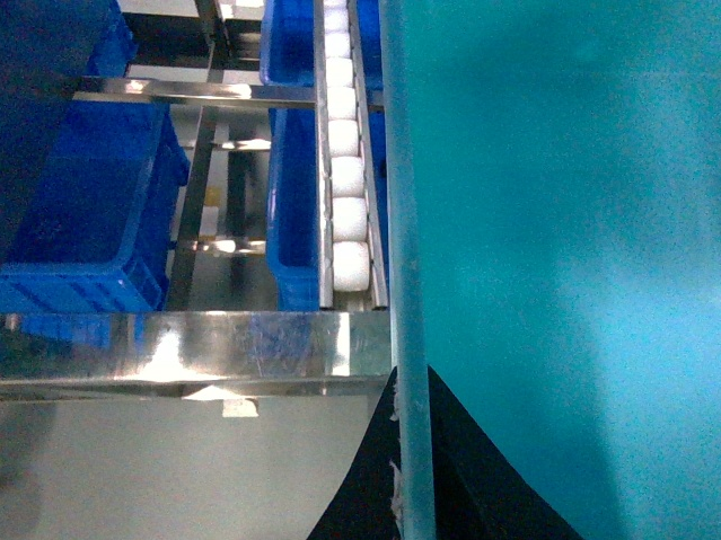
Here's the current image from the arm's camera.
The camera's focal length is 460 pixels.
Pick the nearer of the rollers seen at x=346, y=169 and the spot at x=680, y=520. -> The spot at x=680, y=520 is closest.
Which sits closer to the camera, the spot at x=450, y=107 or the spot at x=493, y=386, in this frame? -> It looks like the spot at x=493, y=386 is nearer.
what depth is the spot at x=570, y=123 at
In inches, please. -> About 7.6 inches.
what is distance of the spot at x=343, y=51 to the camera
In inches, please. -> That's 15.1 inches.
